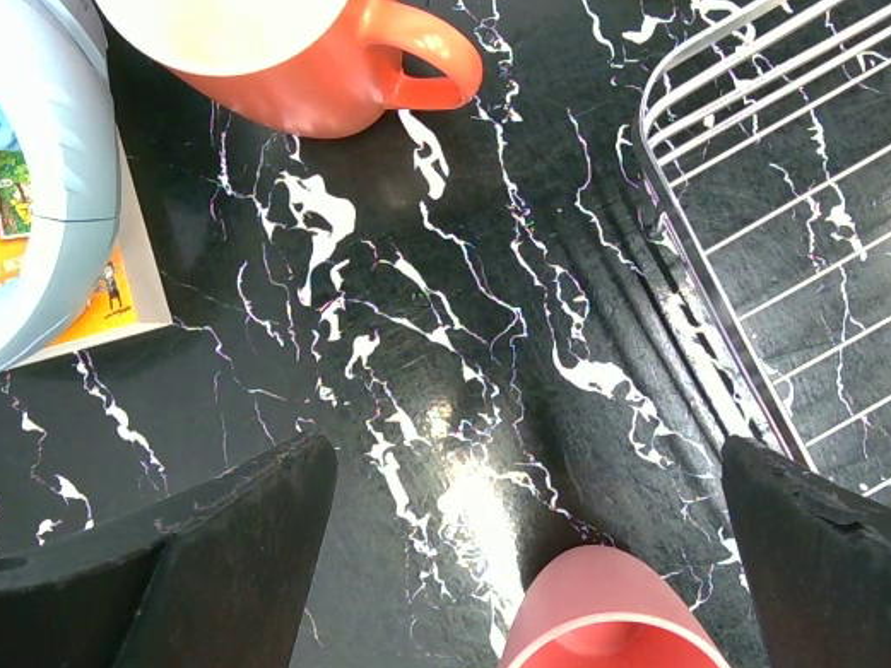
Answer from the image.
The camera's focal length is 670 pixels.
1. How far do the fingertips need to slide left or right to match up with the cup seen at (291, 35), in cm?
7.1 left
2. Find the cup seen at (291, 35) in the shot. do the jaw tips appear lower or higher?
lower
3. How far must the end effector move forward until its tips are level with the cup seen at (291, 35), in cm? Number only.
11.3
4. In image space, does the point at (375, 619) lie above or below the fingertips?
below
